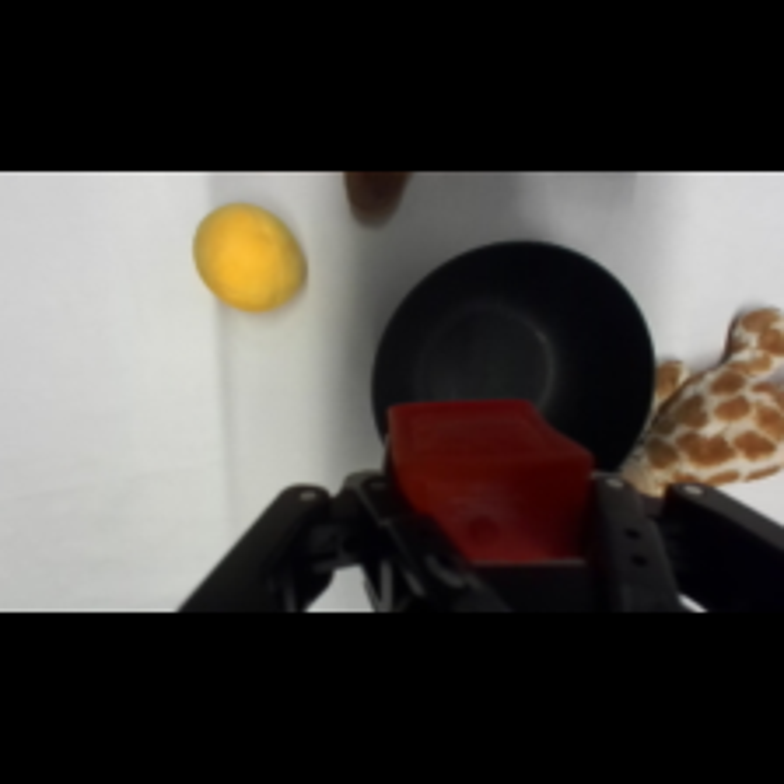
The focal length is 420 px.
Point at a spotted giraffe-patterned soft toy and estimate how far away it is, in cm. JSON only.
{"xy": [726, 421], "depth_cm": 28.2}
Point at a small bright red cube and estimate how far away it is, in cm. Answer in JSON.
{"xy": [484, 477], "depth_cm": 11.1}
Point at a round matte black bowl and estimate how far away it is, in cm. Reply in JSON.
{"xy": [526, 299], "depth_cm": 29.7}
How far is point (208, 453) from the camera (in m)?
0.329
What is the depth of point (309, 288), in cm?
30.8
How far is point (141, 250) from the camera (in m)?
0.300
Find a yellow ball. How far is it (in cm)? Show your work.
Position in the image: (250, 257)
Endpoints: (210, 289), (286, 228)
Span in the image = sqrt((286 - 210)**2 + (289 - 228)**2) = 97 px
Actual span ~ 6.0 cm
Depth = focal length * actual span / span in the image = 420 * 6.0 / 97 = 26.0 cm
